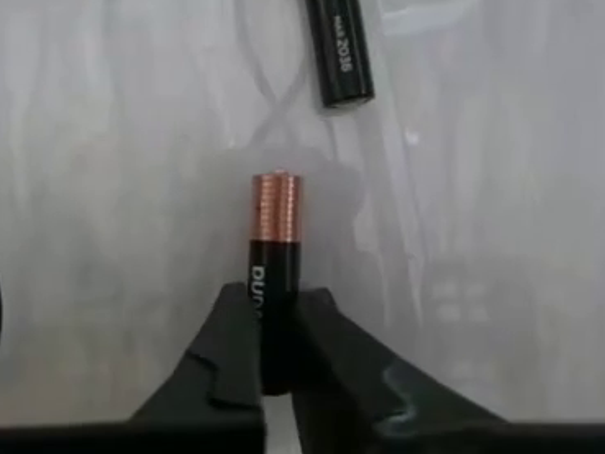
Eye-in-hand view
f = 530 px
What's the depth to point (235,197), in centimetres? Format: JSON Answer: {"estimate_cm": 10.7}
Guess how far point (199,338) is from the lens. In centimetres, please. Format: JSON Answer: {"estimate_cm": 8.0}
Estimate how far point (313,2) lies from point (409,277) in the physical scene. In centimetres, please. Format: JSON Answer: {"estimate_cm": 5.7}
